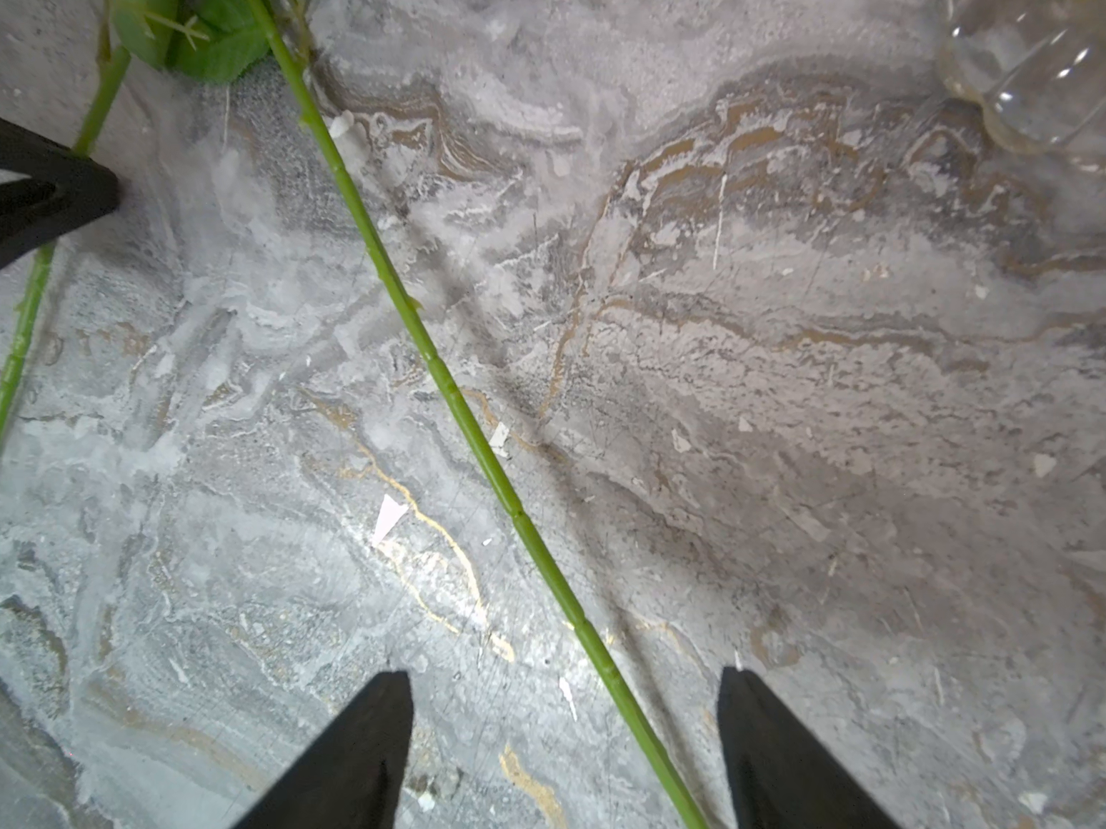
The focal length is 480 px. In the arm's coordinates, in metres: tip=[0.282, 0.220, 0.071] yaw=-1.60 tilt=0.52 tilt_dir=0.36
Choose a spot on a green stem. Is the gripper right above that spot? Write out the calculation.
Green stem: pixel (36, 290)
Going straight down, the gripper lands at: (611, 592)
Gap right in the image ≈ -0.240 m
Gap up in the image ≈ 0.100 m
Image right, in the arm's axes = (cos(yaw), sin(yaw)) = (cos(-1.60), sin(-1.60)) = (-0.029, -1.000)
Image up, in the arm's axes = (-sin(yaw), cos(yaw)) = (1.000, -0.029)
Move = gap right × image right + gap up × image up = -0.240 × (-0.029, -1.000) + 0.100 × (1.000, -0.029) = (0.107, 0.237) m
Target = tip + move = (0.282, 0.220) + (0.107, 0.237) = (0.389, 0.457) m
Length of the move = √(0.107² + 0.237²) = 0.260 m
Lined up (within 0.02 m)? 0.260 ≥ 0.02, so no
